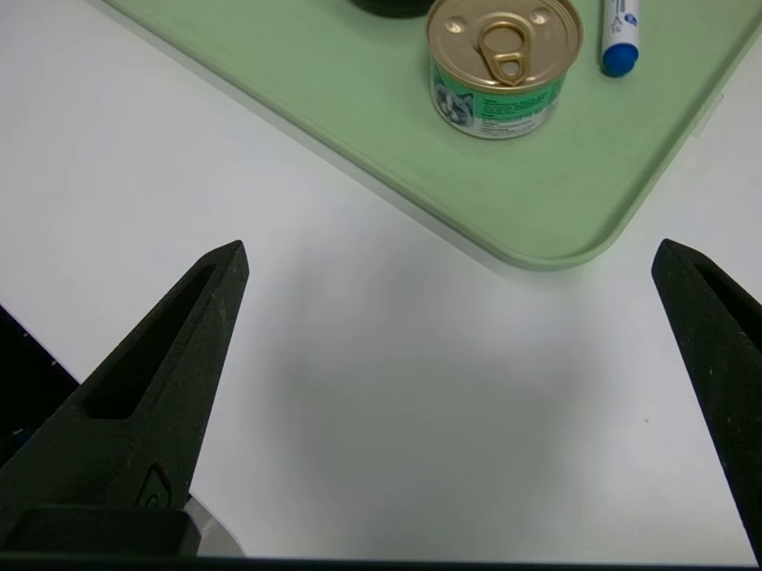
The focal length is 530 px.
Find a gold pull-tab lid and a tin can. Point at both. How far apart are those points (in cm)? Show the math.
Gold pull-tab lid: pixel (505, 63), depth ≈ 21.8 cm
Tin can: pixel (505, 28), depth ≈ 22.7 cm
Offset in the image plane ≈ 1.9 cm
Depth offset = 22.7 - 21.8 = 0.9 cm
Distance = √(offset in the image plane² + depth offset²) = √(1.9² + 0.9²) = 2.1 cm
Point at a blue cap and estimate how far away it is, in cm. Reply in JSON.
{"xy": [621, 53], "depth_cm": 24.5}
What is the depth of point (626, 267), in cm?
22.2
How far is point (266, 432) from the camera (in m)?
0.20
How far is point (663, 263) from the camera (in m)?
0.11
